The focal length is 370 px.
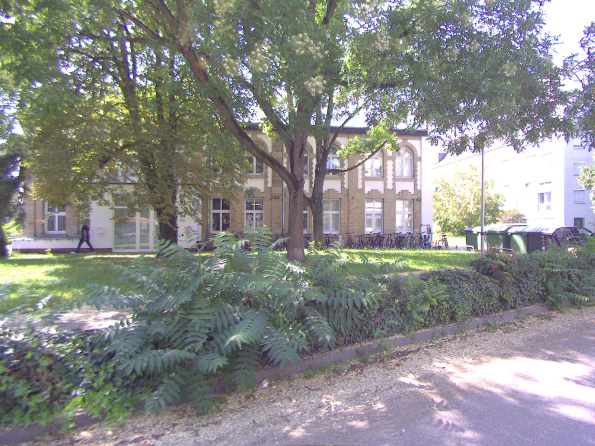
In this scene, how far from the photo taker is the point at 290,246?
433 inches

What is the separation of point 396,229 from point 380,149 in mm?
5276

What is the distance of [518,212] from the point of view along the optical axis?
140ft

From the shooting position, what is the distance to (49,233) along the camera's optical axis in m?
22.1

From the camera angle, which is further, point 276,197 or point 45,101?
point 276,197

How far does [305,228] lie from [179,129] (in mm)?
13525

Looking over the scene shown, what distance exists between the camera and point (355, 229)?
23.9 meters

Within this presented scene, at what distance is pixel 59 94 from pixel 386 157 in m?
22.0

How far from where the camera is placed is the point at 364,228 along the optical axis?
24.3 m

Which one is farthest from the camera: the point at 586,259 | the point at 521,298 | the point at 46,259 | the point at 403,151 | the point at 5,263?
the point at 403,151

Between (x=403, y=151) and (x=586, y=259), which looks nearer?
(x=586, y=259)

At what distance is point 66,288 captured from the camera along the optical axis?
23.6ft

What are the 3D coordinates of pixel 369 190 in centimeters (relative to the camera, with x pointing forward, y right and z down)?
(2409, 485, -209)

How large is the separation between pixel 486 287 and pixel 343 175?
19104 mm

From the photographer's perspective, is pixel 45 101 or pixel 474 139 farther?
pixel 474 139

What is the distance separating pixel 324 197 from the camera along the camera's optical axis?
24.6 meters

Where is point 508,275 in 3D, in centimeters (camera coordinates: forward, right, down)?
(576, 345, 83)

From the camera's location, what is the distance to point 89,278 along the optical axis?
8239 mm

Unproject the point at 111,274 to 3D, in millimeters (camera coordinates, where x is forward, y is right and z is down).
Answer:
(8785, -4275, 1141)

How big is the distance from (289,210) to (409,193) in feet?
51.1

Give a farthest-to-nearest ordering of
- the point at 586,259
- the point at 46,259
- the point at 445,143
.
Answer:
the point at 46,259 → the point at 445,143 → the point at 586,259

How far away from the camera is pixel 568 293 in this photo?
20.0 ft

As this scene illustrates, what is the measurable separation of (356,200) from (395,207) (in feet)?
9.32
